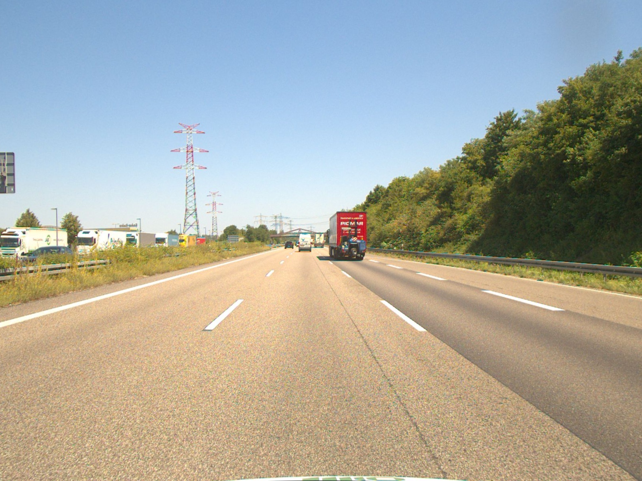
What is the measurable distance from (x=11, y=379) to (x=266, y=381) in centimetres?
278

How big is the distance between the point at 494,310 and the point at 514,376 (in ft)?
24.4

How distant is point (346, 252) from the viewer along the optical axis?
178 feet

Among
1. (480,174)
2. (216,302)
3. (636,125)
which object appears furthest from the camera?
(480,174)

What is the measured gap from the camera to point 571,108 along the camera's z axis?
39530 millimetres

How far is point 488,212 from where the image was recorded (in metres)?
48.5

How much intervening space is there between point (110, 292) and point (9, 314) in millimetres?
5890

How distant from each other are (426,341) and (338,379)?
125 inches

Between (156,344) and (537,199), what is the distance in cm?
3498

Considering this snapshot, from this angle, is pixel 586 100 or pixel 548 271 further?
pixel 586 100

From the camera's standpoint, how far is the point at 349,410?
5.93m

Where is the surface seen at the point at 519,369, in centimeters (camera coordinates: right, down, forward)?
(238, 148, 780)

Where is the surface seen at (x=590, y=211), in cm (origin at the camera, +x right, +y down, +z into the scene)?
(1385, -142, 3339)

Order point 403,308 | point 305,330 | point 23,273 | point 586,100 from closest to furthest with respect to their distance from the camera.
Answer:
1. point 305,330
2. point 403,308
3. point 23,273
4. point 586,100

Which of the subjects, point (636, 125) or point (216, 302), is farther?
point (636, 125)

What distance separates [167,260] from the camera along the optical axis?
3604 centimetres

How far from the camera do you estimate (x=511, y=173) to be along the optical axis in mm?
43633

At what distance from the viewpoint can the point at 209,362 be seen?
8161 mm

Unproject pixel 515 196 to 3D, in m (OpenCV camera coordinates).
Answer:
(13.34, -2.90, 44.57)

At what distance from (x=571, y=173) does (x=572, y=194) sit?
118 cm

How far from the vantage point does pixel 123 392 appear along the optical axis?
6.63 meters

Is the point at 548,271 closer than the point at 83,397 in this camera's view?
No

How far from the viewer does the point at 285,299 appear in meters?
17.4
